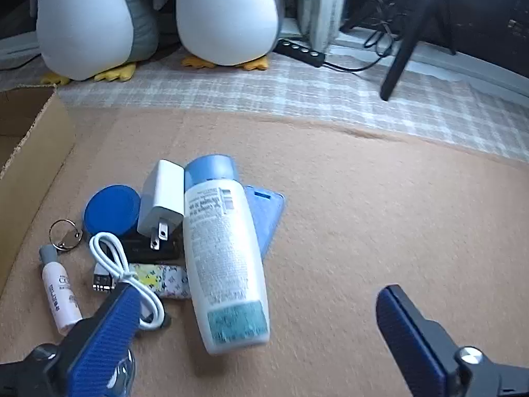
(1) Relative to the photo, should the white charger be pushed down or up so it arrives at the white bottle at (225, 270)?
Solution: Down.
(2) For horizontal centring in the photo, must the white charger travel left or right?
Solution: Right.
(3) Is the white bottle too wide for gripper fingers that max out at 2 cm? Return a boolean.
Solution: True
